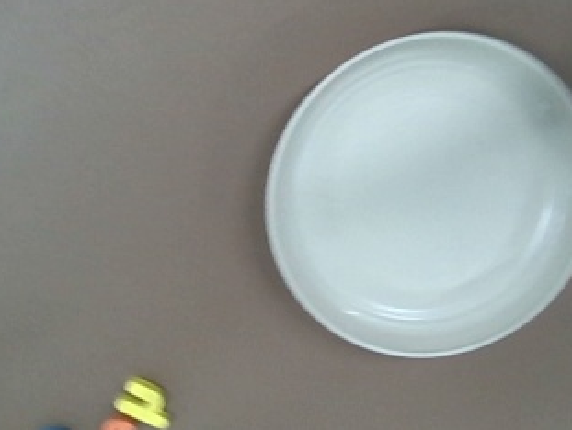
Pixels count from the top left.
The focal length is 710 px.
camera-to-pixel (363, 6) distance = 401 millimetres.
spatial distance pixel (289, 272) to pixel (501, 122) = 155 millimetres.
pixel (252, 372) distance from viewpoint = 468 millimetres.
pixel (379, 109)–pixel (252, 372) distance = 189 millimetres.
